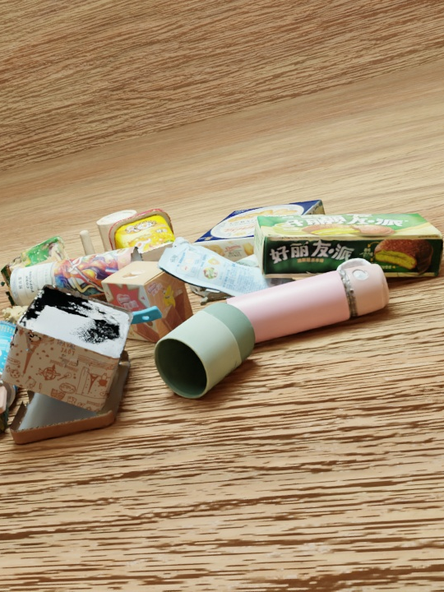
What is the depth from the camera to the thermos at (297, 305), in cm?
97.0
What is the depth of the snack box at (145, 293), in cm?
109.9
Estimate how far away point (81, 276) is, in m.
1.194
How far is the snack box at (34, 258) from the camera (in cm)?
137.3
